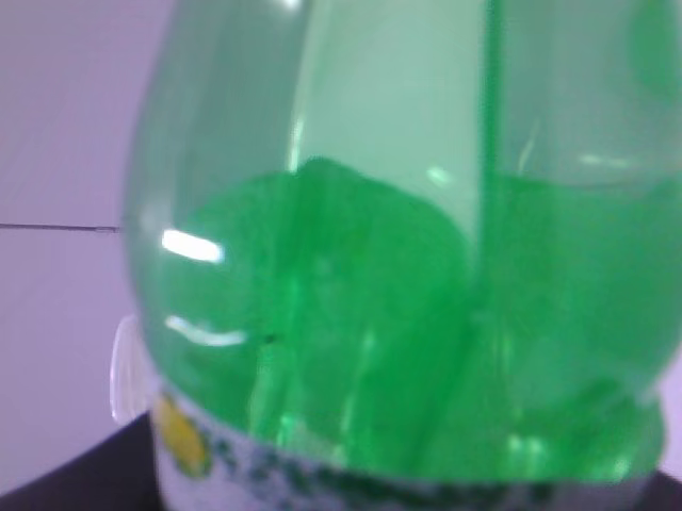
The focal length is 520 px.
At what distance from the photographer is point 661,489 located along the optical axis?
0.07 metres

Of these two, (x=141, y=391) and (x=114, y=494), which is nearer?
(x=114, y=494)

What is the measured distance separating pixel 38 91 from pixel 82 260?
0.386 feet

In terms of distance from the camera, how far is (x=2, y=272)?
374mm

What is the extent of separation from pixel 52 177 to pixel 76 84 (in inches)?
2.59

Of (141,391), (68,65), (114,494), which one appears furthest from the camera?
(68,65)

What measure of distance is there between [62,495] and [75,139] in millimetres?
351

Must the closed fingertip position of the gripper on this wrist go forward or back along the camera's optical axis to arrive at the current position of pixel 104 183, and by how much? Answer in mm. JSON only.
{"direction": "forward", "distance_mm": 251}

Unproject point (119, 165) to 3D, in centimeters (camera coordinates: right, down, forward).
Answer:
(-15.8, -5.2, 37.0)

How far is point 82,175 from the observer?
0.37 metres

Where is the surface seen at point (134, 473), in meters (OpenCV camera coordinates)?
(-0.027, 0.031, 0.069)

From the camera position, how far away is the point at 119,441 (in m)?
0.08

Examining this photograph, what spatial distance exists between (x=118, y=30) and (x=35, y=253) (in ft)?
0.54

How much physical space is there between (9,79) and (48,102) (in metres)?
0.03

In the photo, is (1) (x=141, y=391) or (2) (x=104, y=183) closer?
(1) (x=141, y=391)

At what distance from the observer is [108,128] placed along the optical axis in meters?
0.36

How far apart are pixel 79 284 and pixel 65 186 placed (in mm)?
70

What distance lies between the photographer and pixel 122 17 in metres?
0.35

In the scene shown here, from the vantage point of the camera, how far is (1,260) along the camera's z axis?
37.3 cm

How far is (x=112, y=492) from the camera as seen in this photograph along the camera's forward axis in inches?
2.54

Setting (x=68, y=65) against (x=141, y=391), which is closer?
(x=141, y=391)

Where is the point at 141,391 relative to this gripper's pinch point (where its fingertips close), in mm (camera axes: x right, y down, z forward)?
(-73, 20, 64)

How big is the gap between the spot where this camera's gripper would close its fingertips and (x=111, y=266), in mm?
306

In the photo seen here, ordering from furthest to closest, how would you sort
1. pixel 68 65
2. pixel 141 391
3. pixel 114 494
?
pixel 68 65
pixel 141 391
pixel 114 494

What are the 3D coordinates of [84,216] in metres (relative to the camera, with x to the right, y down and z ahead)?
(-0.183, -0.016, 0.371)

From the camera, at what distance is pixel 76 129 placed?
36.2 centimetres
